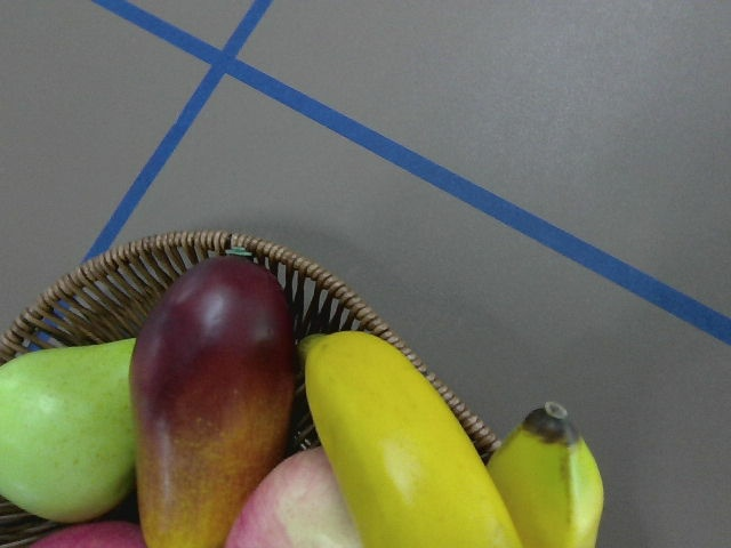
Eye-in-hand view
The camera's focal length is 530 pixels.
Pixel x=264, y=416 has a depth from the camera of 19.7 cm.
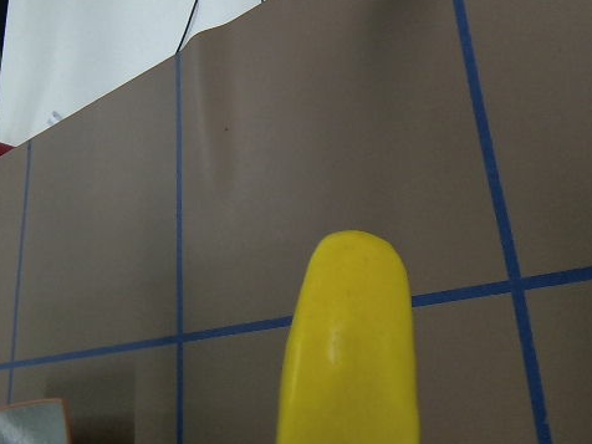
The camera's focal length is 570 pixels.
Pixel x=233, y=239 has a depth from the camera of 67.0 cm.
